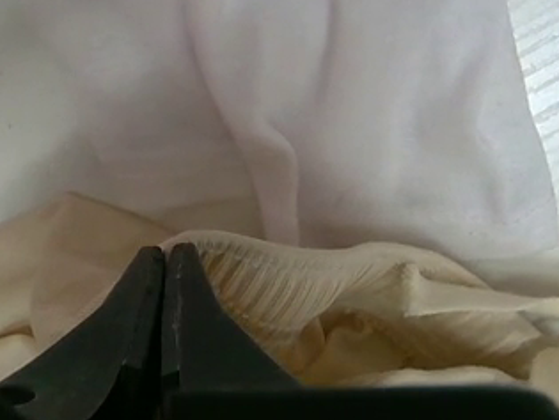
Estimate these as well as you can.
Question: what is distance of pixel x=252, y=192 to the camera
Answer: approx. 20.8 centimetres

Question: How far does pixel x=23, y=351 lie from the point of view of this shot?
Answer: approx. 22.6 centimetres

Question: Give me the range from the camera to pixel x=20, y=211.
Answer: approx. 21.6 centimetres

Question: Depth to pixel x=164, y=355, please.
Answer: approx. 9.0 centimetres

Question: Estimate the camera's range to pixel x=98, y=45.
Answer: approx. 18.6 centimetres

